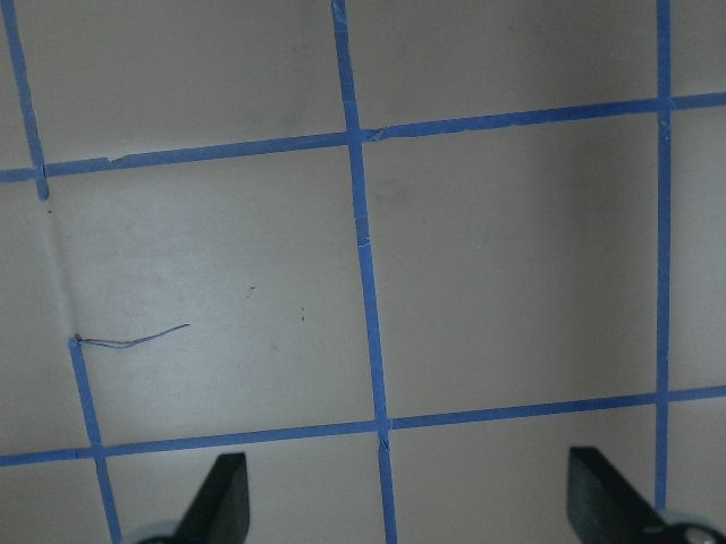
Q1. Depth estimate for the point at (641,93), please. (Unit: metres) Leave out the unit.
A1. 0.401

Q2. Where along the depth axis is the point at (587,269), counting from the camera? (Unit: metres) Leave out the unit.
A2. 0.427

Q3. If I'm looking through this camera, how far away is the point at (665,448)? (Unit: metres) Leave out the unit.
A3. 0.457

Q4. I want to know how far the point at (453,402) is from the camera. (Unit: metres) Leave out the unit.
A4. 0.448

